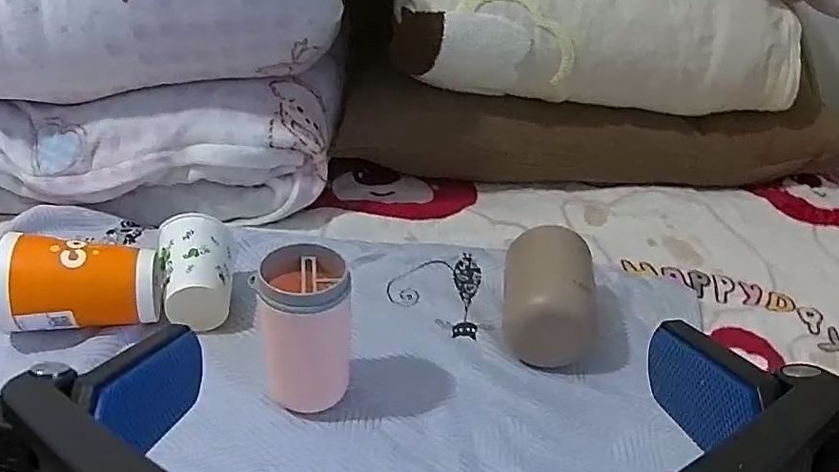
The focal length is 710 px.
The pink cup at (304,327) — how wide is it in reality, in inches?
2.4
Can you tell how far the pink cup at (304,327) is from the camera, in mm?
436
